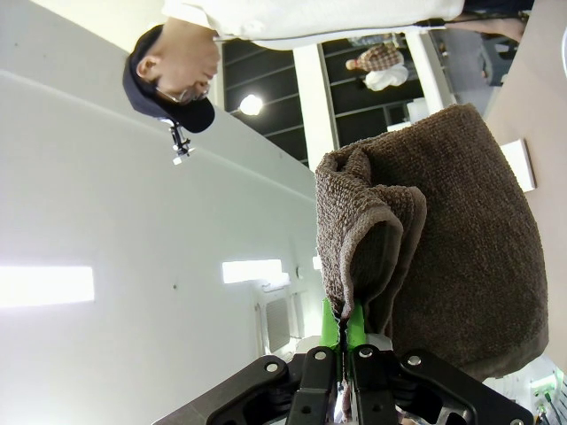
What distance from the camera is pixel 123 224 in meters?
1.751

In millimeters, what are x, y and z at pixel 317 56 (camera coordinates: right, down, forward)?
(815, -3461, 6116)

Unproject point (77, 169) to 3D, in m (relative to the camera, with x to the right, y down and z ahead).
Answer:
(-1.084, -0.284, 1.499)

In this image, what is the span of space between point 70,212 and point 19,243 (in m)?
0.345

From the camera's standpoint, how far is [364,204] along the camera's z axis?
114 mm

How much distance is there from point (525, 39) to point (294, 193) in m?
3.953

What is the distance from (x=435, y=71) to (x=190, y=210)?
1.935 meters

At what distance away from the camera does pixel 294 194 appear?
14.115 feet

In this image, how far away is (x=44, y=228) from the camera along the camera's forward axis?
1.275 meters

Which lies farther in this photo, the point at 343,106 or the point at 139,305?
the point at 343,106

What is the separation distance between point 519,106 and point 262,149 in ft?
10.785

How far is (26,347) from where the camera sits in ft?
3.438

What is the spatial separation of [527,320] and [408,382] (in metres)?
0.090

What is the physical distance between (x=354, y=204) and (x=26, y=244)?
5.213ft

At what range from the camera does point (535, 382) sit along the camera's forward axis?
1.937ft

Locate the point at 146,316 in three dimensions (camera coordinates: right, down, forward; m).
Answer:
(-0.792, 0.567, 1.780)

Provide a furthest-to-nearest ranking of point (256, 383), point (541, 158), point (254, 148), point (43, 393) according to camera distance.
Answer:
point (254, 148) > point (43, 393) > point (541, 158) > point (256, 383)

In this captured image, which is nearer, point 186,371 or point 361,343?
point 361,343

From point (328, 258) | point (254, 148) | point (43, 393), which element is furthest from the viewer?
point (254, 148)

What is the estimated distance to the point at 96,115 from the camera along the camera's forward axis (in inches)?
64.54

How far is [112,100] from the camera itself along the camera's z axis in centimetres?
176.2

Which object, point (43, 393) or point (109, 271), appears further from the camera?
point (109, 271)

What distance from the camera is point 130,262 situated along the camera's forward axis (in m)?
1.747
